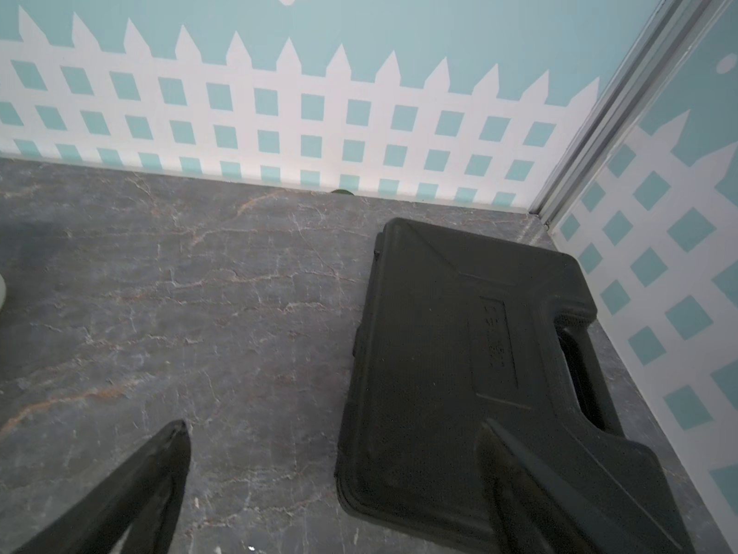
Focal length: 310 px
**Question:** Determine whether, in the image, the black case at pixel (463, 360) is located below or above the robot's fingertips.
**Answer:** above

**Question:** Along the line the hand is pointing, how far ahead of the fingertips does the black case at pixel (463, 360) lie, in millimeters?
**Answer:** ~106 mm

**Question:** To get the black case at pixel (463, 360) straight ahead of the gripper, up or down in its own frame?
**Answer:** down

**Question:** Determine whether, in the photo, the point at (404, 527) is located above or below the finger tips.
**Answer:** below

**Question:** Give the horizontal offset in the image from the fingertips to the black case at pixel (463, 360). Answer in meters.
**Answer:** 0.089 m to the right

